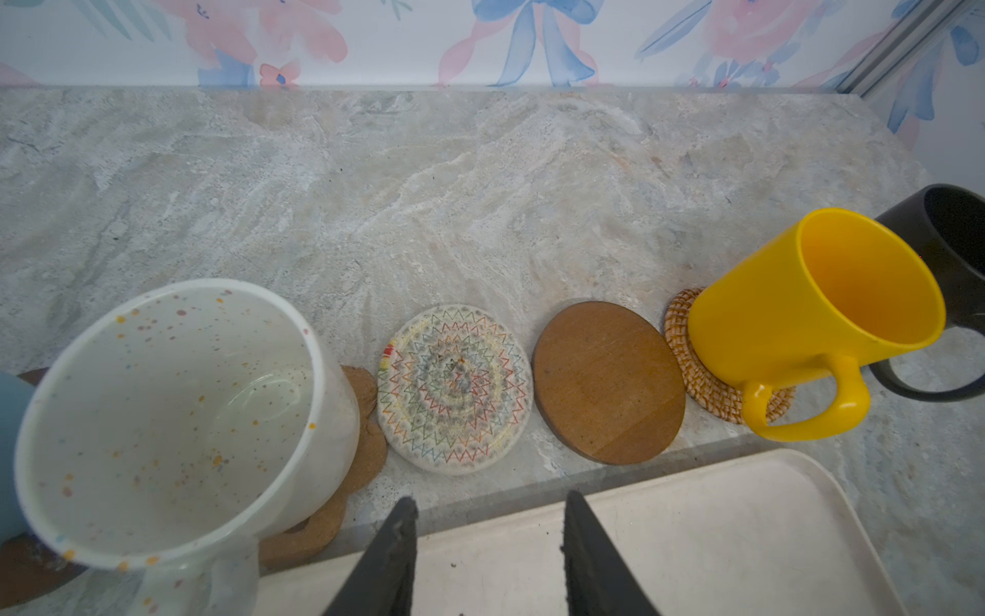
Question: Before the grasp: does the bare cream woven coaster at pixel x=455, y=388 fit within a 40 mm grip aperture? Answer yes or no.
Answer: no

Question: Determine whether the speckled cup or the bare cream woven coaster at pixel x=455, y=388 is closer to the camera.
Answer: the speckled cup

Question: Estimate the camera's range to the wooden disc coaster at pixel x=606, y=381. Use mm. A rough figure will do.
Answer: 240 mm

